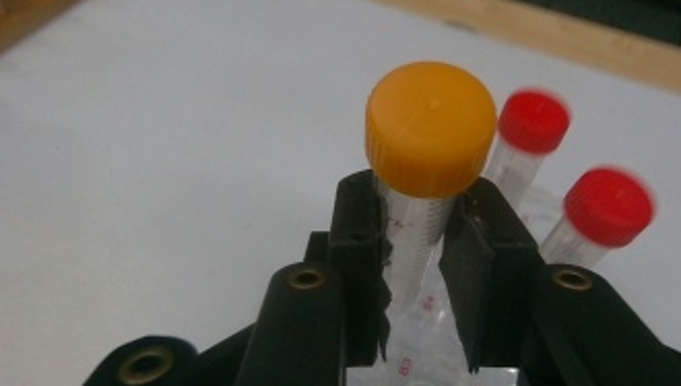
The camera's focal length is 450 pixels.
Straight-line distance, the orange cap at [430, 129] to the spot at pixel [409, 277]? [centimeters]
6.0 cm

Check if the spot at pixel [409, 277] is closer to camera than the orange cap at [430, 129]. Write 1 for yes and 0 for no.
0

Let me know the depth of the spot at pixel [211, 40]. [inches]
14.0 in

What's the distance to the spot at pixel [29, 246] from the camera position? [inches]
9.9 in

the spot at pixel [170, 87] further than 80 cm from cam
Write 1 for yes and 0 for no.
0

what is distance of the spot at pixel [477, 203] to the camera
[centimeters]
8.4 cm

